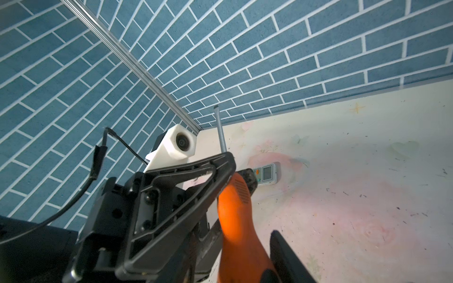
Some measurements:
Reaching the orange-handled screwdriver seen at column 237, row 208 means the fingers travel 0.00 meters to the right, 0.02 meters up and 0.00 meters forward.
